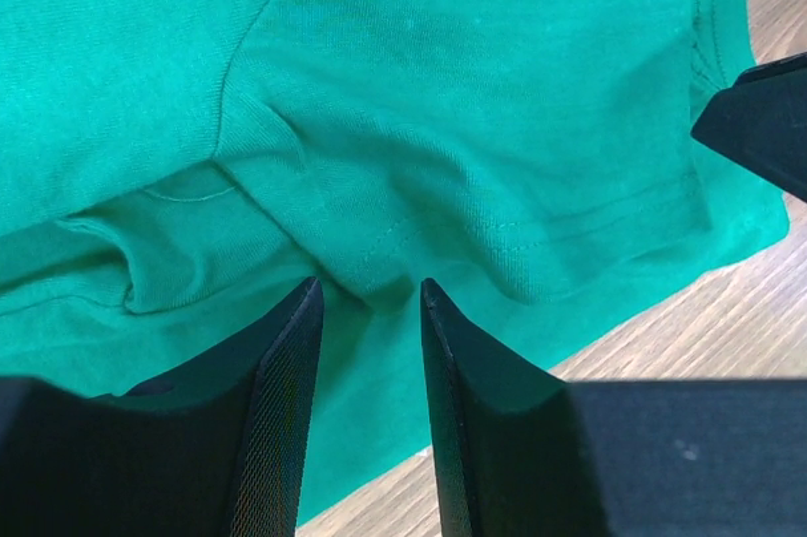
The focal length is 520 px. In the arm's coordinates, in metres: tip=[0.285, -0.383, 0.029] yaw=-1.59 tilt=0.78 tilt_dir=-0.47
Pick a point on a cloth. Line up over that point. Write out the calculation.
Cloth: at (229, 99)
Spot straight below the gripper: (366, 288)
Offset right in the picture ~ -0.035 m
Offset up in the picture ~ 0.052 m
Picture right, in the arm's axes = (cos(yaw), sin(yaw)) = (cos(-1.59), sin(-1.59)) = (-0.019, -1.000)
Picture up, in the arm's axes = (-sin(yaw), cos(yaw)) = (1.000, -0.019)
Move = offset right * picture right + offset up * picture up = -0.035 * (-0.019, -1.000) + 0.052 * (1.000, -0.019) = (0.053, 0.034) m
Target = tip + move = (0.285, -0.383) + (0.053, 0.034) = (0.338, -0.349) m
Length of the move = sqrt(0.053**2 + 0.034**2) = 0.063 m
Lined up to begin with (within 0.02 m)? 0.063 >= 0.02, so no
